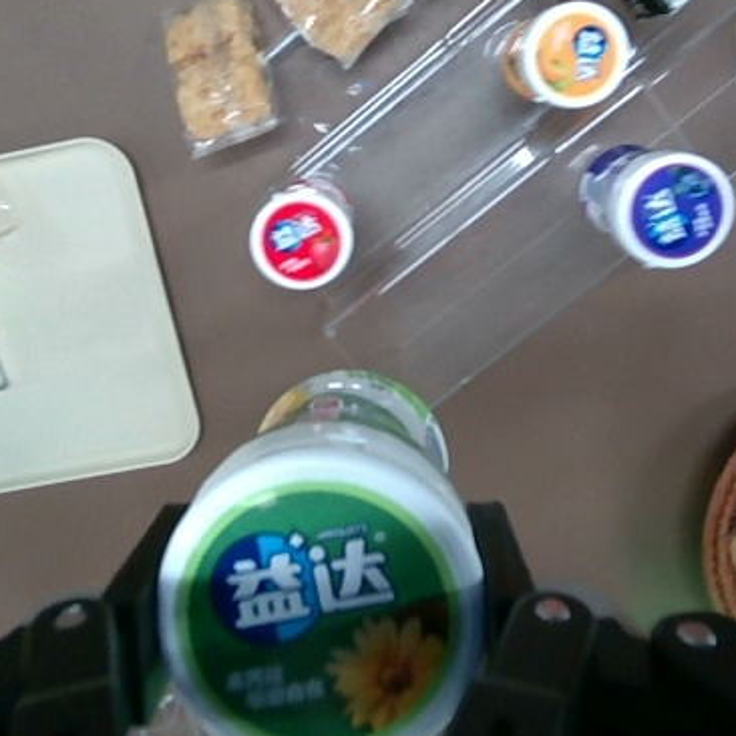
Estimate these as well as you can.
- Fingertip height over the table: 44.9 cm.
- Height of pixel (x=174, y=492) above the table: 0.0 cm.
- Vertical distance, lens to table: 58.9 cm.
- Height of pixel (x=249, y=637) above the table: 48.0 cm.
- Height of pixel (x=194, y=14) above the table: 2.0 cm.
